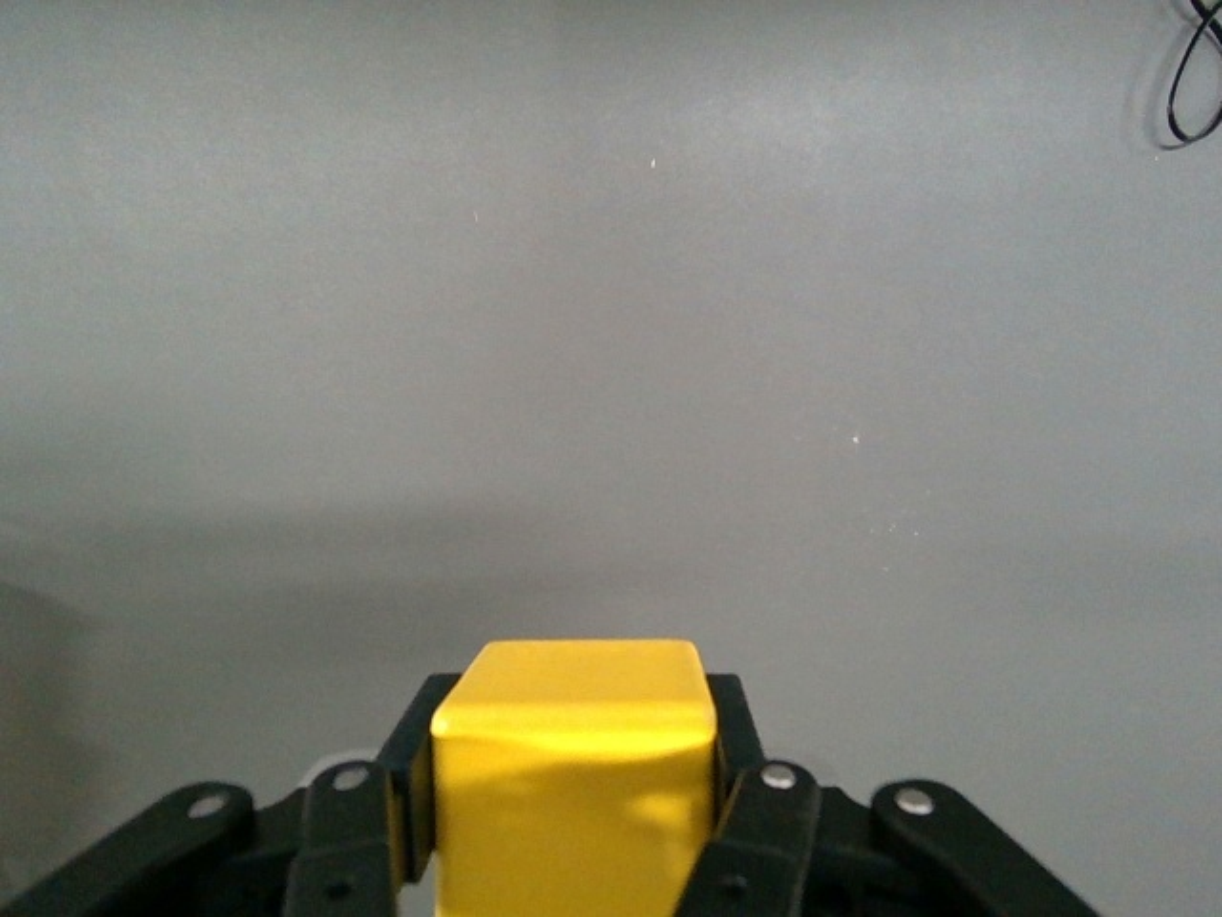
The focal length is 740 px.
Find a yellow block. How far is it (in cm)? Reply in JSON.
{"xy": [569, 744], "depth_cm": 12.5}
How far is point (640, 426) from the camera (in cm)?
52.4
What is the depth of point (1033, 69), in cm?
46.3
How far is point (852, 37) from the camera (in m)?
0.462
